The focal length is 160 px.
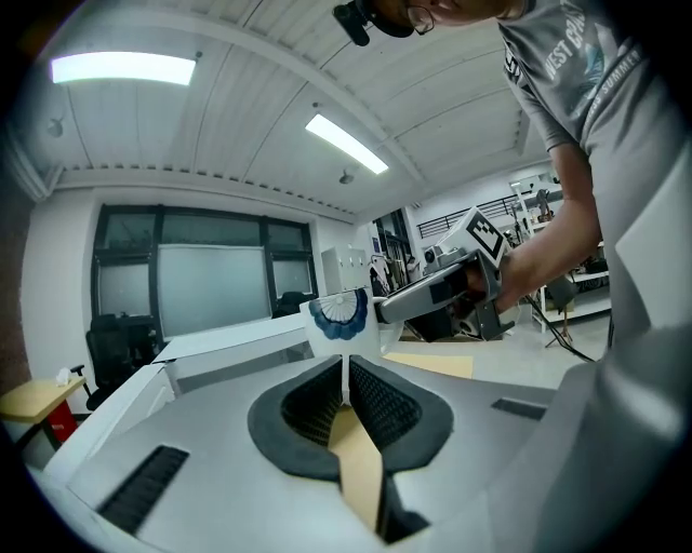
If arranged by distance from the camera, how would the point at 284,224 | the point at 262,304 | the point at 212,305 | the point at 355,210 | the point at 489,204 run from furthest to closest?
the point at 489,204
the point at 355,210
the point at 284,224
the point at 262,304
the point at 212,305

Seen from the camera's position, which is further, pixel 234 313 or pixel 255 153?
pixel 234 313

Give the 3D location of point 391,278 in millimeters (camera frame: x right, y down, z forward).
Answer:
(1190, 51, 4305)

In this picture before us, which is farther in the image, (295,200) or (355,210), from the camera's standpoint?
(355,210)

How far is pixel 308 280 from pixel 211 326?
75.32 inches

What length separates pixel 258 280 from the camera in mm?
2585

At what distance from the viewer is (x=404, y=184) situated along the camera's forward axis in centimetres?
294.5

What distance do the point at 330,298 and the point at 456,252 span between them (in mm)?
160

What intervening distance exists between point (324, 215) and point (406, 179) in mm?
1799

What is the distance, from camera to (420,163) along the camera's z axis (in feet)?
7.648

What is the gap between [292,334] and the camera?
0.313 metres

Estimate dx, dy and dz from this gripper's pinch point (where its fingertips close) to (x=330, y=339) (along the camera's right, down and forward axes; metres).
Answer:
(-0.023, 0.004, 0.030)

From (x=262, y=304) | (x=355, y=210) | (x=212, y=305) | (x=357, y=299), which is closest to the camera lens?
(x=357, y=299)

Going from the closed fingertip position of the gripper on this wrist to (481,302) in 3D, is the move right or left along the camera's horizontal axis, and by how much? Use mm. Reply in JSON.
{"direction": "right", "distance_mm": 150}

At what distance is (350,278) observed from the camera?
303.1cm

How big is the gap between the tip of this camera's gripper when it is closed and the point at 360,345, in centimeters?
3.5

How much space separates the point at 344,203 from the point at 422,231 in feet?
15.974

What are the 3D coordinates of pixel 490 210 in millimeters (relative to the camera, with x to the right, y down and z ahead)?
(5544, -2581, 4915)

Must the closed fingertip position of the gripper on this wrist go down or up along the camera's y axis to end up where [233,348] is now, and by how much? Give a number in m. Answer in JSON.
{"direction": "down", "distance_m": 0.067}

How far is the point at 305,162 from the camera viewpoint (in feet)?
6.679

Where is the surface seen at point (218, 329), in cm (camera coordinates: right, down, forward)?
(-189.4, 79.4, 198.6)

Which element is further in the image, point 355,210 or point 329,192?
point 355,210

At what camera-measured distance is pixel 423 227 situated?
6.793 meters

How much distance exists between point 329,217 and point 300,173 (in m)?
1.339

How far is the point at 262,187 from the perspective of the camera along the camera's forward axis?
2333 mm

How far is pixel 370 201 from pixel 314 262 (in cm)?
188.9

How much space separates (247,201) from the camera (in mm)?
2179
